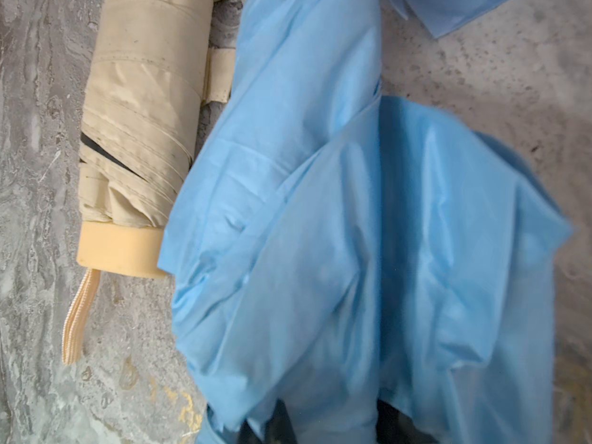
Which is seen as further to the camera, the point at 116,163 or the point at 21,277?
the point at 21,277

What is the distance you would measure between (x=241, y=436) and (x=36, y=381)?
20.1 cm

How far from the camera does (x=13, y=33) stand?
0.29 meters

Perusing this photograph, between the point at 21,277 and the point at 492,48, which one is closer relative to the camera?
the point at 492,48

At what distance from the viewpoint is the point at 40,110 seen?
0.24m

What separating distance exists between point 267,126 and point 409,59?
0.09 m

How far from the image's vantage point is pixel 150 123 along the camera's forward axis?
0.15 metres

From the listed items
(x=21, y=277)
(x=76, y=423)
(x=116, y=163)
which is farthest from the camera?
(x=21, y=277)

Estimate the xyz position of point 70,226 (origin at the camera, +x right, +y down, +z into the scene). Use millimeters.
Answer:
(-154, 3, 204)

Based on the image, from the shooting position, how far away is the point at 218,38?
189 millimetres

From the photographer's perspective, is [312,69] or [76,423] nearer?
[312,69]

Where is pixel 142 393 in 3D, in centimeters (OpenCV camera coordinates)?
(-8.1, 8.5, 15.8)

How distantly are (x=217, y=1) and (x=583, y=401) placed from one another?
0.24 meters

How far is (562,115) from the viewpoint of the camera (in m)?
0.12

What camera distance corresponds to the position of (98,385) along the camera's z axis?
0.556 feet

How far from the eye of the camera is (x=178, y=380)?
0.15 m

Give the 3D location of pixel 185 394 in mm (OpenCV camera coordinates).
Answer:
(-55, 80, 149)

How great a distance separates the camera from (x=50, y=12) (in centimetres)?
26.8

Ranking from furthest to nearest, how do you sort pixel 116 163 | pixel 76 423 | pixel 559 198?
pixel 76 423, pixel 116 163, pixel 559 198

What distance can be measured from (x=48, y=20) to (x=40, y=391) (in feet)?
0.92

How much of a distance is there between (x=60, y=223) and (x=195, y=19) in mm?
156

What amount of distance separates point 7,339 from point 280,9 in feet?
0.87

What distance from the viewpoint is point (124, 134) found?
14.5cm
